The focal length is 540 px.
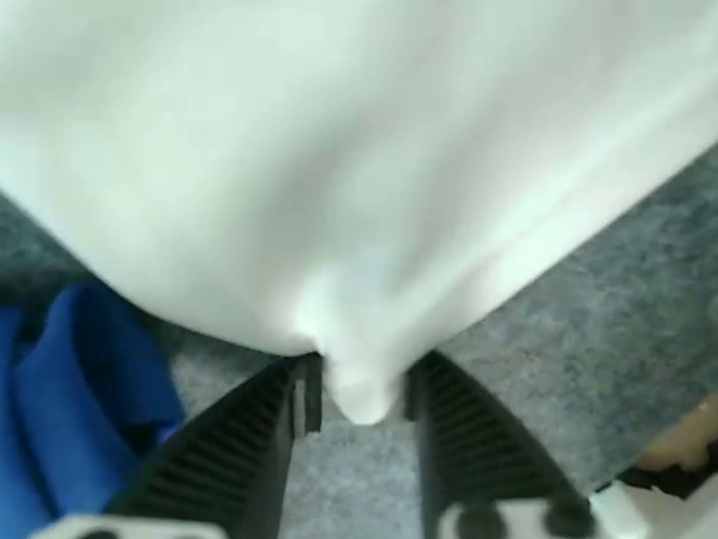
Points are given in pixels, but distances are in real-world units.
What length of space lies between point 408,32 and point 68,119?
7.0cm

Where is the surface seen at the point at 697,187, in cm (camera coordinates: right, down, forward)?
(7.3, -1.8, 11.7)

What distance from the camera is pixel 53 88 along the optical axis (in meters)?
0.104

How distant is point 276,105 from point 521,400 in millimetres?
92

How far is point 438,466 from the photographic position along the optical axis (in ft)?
0.365

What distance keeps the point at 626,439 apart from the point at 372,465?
71mm

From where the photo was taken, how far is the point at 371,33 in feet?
0.358

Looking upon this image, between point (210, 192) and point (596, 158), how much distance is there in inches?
3.65

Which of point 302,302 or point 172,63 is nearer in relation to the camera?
point 172,63

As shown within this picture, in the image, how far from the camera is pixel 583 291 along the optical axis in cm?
12.5

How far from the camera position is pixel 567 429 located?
14.3 cm

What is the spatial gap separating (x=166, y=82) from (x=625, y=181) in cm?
10.6

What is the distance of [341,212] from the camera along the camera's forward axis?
0.418 ft

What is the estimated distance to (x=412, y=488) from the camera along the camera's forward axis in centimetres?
14.5

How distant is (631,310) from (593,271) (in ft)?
0.056

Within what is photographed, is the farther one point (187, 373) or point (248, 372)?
point (248, 372)

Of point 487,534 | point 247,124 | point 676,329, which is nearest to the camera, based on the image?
point 487,534

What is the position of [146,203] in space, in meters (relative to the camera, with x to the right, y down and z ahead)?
(-0.046, -0.014, 0.117)

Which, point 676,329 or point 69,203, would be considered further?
point 676,329

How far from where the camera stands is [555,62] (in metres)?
0.119

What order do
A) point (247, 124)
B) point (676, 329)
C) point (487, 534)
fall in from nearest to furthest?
point (487, 534)
point (247, 124)
point (676, 329)

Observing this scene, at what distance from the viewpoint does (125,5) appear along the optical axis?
10.0cm

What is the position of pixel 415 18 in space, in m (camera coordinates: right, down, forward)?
(0.012, -0.051, 0.110)
